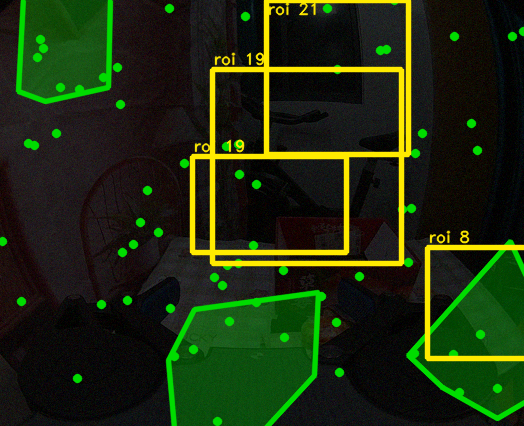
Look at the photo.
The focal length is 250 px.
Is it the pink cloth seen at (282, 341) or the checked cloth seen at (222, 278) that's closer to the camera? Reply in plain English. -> I'd say the pink cloth.
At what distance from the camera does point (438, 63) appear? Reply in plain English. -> Somewhere near 22.5 inches.
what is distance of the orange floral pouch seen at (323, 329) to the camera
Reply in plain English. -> Maybe 13.6 inches.
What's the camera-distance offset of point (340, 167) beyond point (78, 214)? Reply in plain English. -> Depth difference is 39.3 inches.
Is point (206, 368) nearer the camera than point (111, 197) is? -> yes
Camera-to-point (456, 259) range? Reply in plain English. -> 23.7 inches.
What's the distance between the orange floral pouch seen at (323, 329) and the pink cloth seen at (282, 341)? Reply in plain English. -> Roughly 2.8 inches in a straight line.
